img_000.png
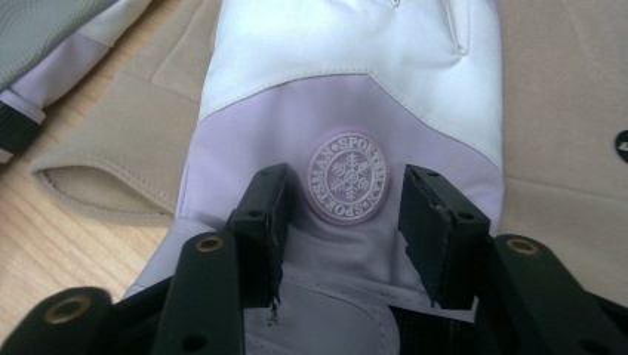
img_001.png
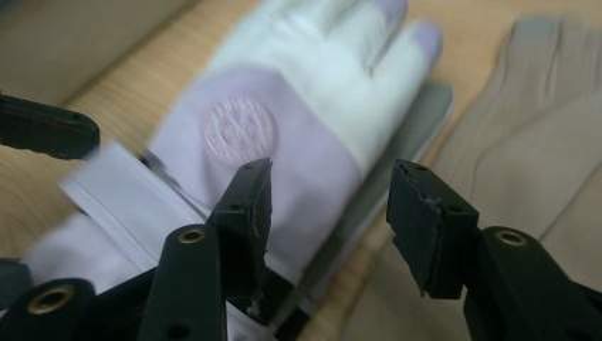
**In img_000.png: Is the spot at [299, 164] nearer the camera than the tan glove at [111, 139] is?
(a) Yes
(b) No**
a

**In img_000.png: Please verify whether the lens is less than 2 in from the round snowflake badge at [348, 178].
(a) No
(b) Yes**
a

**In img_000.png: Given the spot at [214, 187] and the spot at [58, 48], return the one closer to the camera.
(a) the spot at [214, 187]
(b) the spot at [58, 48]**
a

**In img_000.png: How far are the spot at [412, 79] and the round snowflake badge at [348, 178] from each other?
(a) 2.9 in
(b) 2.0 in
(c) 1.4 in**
c

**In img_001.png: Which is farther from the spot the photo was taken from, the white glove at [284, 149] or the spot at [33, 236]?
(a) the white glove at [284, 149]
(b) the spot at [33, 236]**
b

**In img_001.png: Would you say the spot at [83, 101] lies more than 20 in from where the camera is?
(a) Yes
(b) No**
b

